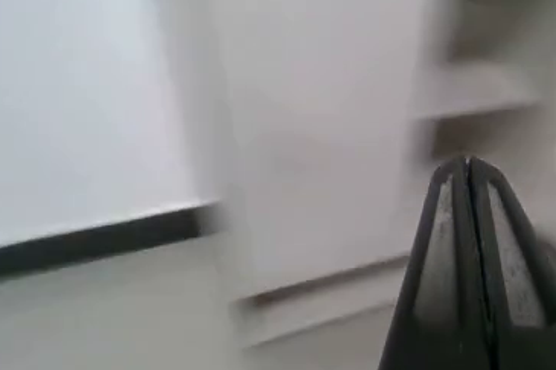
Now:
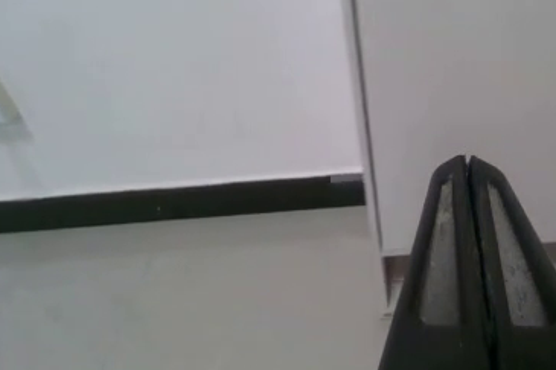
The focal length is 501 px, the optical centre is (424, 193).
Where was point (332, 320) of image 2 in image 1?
[204, 360]
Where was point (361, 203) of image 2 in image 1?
[206, 234]
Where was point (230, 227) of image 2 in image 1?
[57, 286]
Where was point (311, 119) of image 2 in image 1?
[138, 162]
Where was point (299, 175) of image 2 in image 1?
[131, 218]
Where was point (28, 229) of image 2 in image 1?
out of view
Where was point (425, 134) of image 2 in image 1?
[285, 193]
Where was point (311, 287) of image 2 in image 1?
[172, 331]
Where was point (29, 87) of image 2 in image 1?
out of view
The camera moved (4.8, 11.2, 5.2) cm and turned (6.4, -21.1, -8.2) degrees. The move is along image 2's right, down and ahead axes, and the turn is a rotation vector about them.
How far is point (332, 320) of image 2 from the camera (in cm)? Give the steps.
Same point in image 1: (204, 360)
Lens distortion: small
Without the rotation = (204, 360) rotated by (-6.4, 21.1, 8.2) degrees = (373, 387)
Parallax in y = 387 - 320 = 67 px
Pixels from centre = 387 - 193 = 194 px
Depth = (focal length * move down - pixels from centre * move ahead) / parallax = (501 * 11.2 - 194 * 5.2) / 67 = (5611.2 - 1008.8) / 67 = 4602.4 / 67 = 68.7 cm
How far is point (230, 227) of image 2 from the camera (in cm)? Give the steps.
Same point in image 1: (57, 286)
Lens distortion: small
Without the rotation = (57, 286) rotated by (-6.4, 21.1, 8.2) degrees = (273, 291)
Parallax in y = 291 - 227 = 64 px
Pixels from centre = 291 - 193 = 98 px
Depth = (focal length * move down - pixels from centre * move ahead) / parallax = (501 * 11.2 - 98 * 5.2) / 64 = (5611.2 - 509.6) / 64 = 5101.6 / 64 = 79.7 cm
